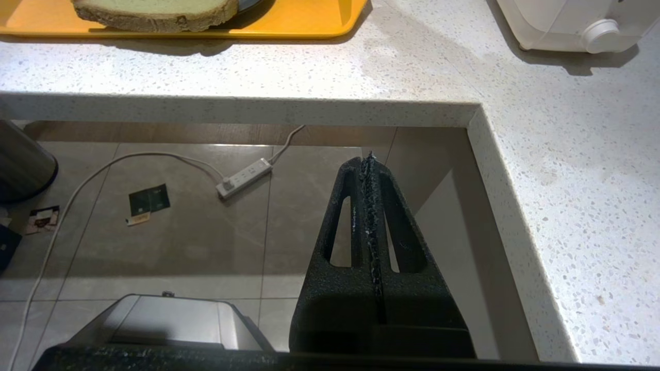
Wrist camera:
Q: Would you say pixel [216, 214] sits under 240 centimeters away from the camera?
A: yes
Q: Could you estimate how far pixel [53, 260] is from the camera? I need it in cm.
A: Its depth is about 105.8 centimeters.
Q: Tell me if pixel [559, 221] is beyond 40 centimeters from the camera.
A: no
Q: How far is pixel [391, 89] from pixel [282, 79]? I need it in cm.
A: Somewhere around 10.2 centimeters.
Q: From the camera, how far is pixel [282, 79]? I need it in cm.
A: About 31.4 centimeters from the camera.
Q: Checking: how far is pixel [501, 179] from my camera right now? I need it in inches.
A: I'd estimate 10.9 inches.
